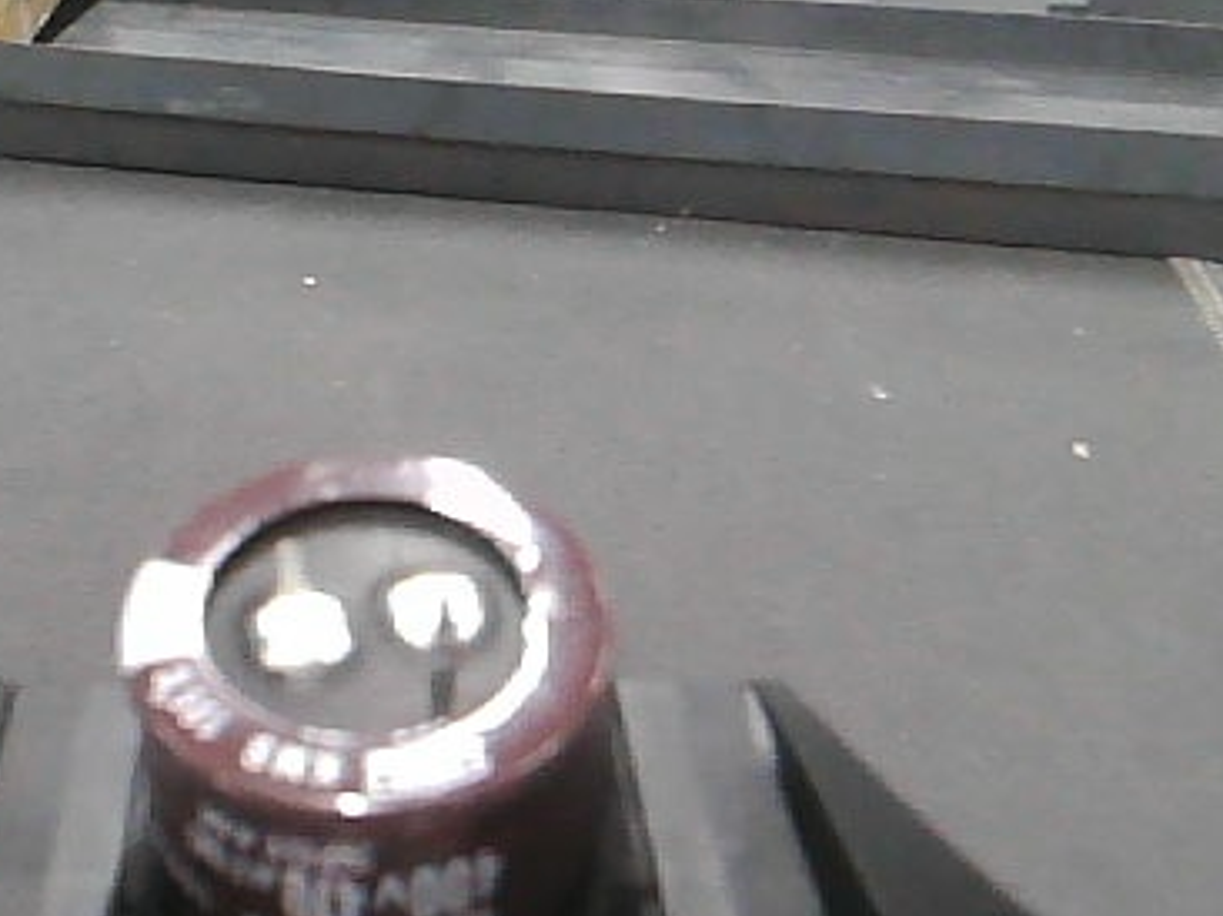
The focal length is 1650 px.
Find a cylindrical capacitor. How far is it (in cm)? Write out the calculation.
Position in the image: (365, 650)
Edges: (162, 853), (606, 775)
Size in pixels = sqrt((606 - 162)**2 + (853 - 775)**2) = 451 px
Actual size ~ 2.7 cm
Depth = focal length * actual size / size in pixels = 1650 * 2.7 / 451 = 9.9 cm
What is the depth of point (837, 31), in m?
1.228
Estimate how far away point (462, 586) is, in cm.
10.7
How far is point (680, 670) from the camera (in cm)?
65.0
